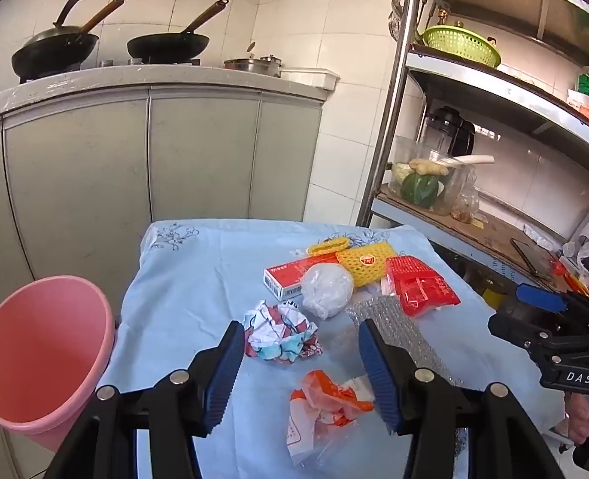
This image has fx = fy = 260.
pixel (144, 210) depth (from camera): 0.652 meters
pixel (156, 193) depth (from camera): 0.663 meters
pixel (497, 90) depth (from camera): 0.370 meters
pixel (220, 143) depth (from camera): 0.768 meters
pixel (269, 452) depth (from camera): 0.151 meters
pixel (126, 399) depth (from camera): 0.064 meters
